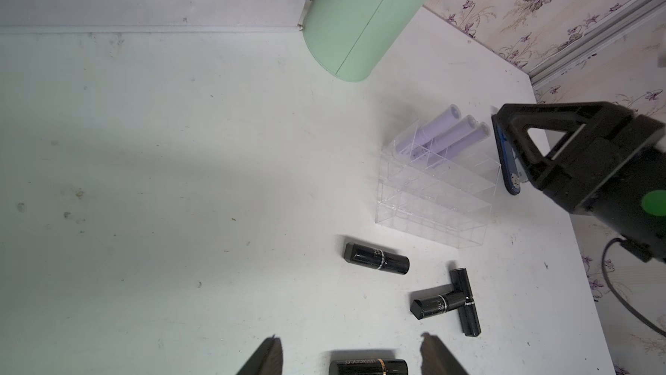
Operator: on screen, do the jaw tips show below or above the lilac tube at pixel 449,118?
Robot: below
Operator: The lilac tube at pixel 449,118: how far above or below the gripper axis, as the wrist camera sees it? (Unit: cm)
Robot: 4.9 up
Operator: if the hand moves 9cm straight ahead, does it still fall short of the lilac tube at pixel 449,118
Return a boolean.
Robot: true
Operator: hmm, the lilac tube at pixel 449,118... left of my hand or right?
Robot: right
